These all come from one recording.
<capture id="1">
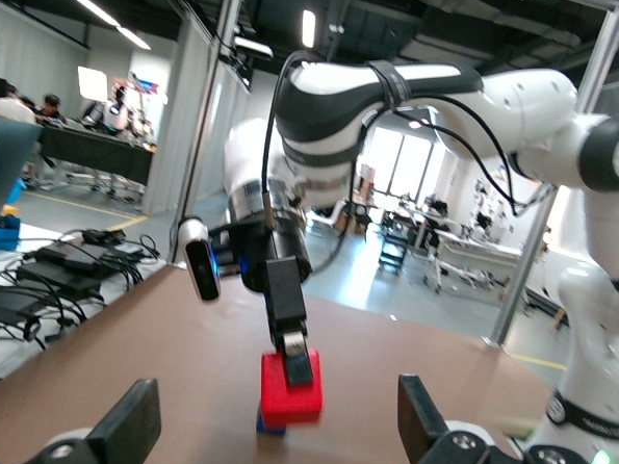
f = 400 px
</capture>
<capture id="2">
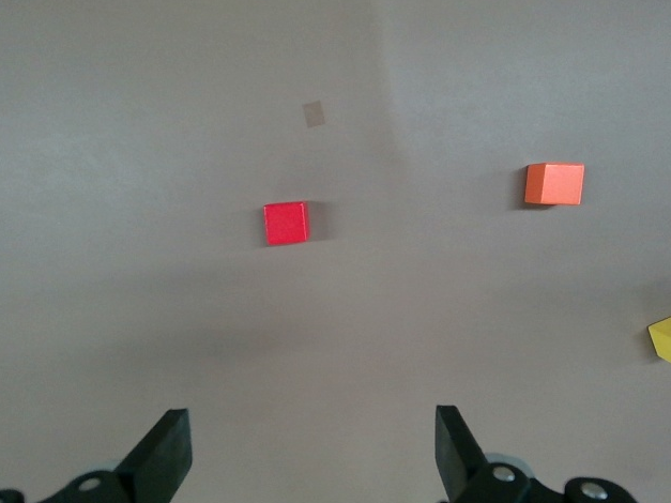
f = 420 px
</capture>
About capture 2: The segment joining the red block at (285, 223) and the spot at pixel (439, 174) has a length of 0.21 meters.
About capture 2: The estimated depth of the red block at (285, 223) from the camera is 0.51 meters.
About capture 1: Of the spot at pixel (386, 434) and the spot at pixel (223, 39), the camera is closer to the spot at pixel (386, 434).
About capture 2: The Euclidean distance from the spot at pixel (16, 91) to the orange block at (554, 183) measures 0.68 meters.
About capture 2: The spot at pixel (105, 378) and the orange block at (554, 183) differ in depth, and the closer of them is the orange block at (554, 183).
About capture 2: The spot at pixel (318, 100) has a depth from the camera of 0.53 meters.
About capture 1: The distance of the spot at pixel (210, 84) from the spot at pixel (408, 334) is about 1.04 meters.
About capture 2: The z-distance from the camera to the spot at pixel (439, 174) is 0.54 meters.
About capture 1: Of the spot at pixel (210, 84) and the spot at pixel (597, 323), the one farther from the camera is the spot at pixel (210, 84).
